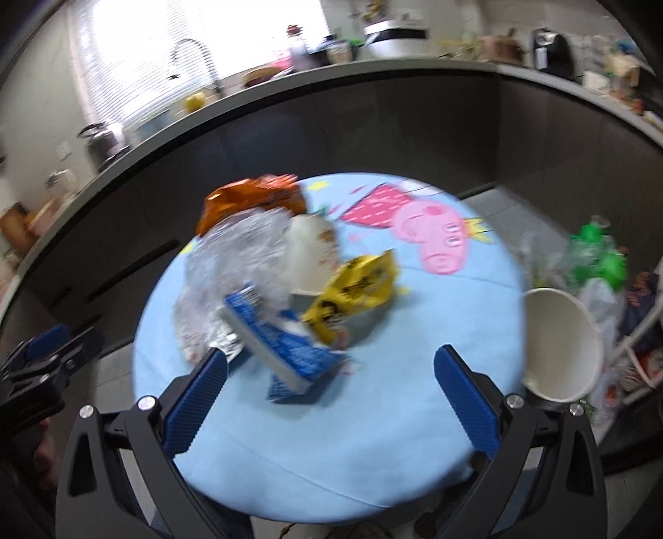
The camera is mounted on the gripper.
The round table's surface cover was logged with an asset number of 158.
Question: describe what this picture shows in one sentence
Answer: A gripper camera looks over a round table with a light blue cartoon pig cover, holding crumpled wrappers, a clear plastic bag and a paper cup, with a kitchen counter and window behind.

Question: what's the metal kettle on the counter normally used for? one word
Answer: Boiling

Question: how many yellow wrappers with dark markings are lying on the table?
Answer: There is one yellow wrapper with dark markings on the table.

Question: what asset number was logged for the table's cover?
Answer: The table's cover was logged with asset number 158.

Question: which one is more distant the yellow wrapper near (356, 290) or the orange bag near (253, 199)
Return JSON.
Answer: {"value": "orange bag"}

